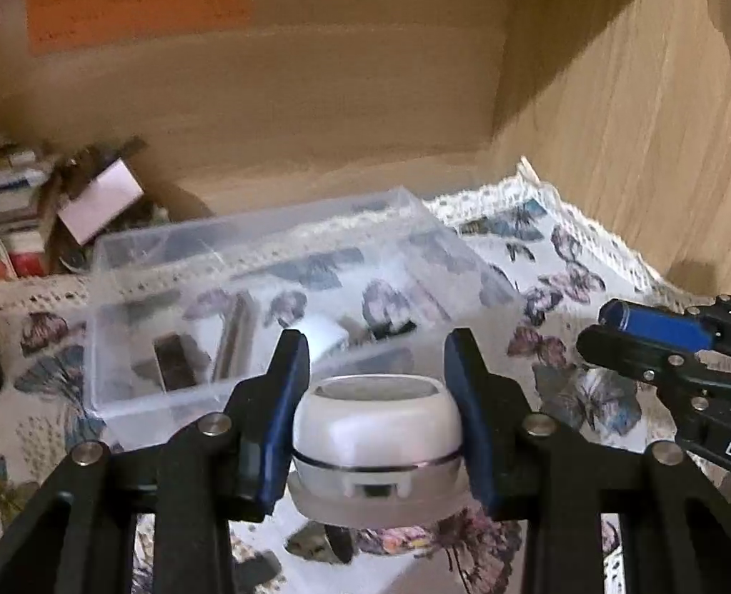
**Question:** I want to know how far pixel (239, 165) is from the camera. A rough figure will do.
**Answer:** approximately 414 mm

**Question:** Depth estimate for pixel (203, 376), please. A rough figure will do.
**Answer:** approximately 285 mm

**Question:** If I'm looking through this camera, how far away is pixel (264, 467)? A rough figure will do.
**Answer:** approximately 77 mm

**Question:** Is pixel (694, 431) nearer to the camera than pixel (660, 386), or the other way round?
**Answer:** pixel (694, 431)

